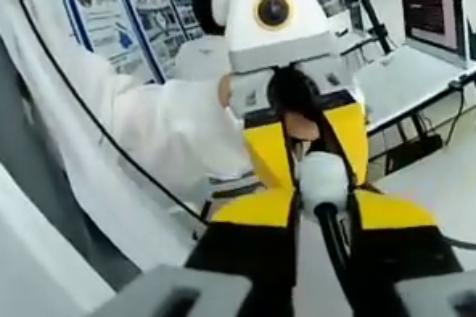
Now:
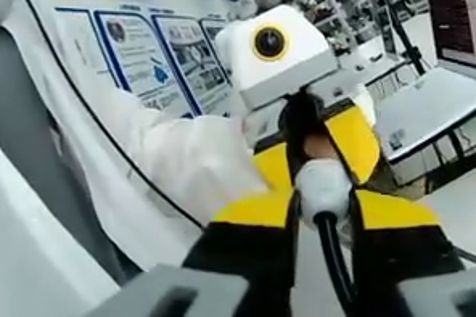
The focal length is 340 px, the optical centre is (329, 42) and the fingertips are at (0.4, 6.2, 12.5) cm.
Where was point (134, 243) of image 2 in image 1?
[105, 214]
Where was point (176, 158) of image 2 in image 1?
[147, 124]
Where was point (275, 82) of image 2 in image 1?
[267, 52]
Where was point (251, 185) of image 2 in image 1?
[227, 154]
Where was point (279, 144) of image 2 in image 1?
[273, 122]
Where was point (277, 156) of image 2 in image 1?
[273, 137]
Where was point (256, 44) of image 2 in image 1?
[259, 11]
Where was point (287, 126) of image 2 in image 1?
[277, 101]
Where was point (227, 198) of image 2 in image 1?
[203, 169]
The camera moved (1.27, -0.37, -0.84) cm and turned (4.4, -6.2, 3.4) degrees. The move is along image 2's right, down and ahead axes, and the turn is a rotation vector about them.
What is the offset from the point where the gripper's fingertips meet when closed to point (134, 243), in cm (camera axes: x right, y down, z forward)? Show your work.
In image 1: (105, 214)
Lens distortion: too large to triangulate
Depth by eye ≈ 20.8 cm
Right of the camera ≈ -16.0 cm
Down from the camera ≈ 16.5 cm
From the fingertips = (right, down, depth) − fingertips = (-16.0, 16.5, 20.8) − (0.4, 6.2, 12.5) = (-16.4, 10.3, 8.3) cm
Would closing now pinch that exact spot? no
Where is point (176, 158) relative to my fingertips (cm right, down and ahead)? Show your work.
In image 1: (147, 124)
Lens distortion: too large to triangulate
Depth by eye ≈ 31.7 cm
Right of the camera ≈ -16.2 cm
Down from the camera ≈ 12.2 cm
From the fingertips = (right, down, depth) − fingertips = (-16.2, 12.2, 31.7) − (0.4, 6.2, 12.5) = (-16.6, 6.0, 19.2) cm
Would closing now pinch that exact spot? no
